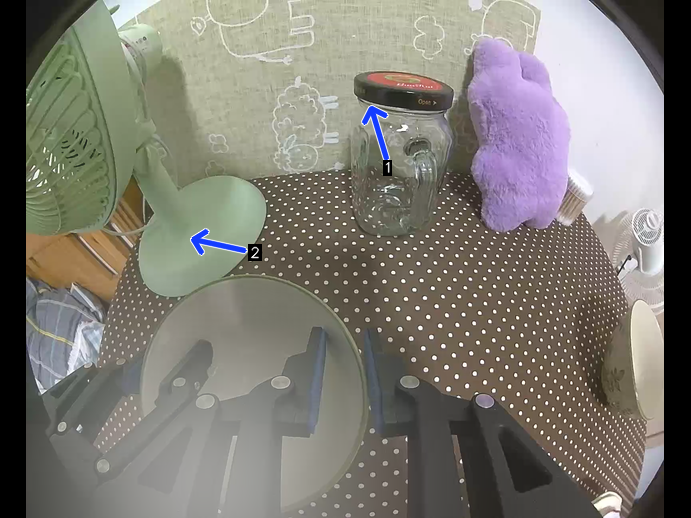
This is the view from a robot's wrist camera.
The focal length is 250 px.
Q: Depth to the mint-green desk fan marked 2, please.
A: 21.5cm
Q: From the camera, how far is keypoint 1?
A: 13.5cm
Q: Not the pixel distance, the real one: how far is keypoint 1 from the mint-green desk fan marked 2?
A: 20.2cm
